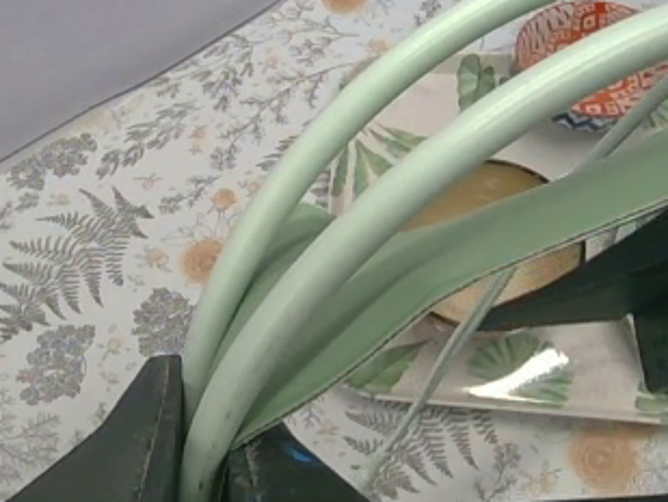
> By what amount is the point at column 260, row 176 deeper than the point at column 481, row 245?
58.3 cm
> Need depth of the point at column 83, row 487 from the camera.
8.6 cm
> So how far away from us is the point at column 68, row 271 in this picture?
65.7 cm
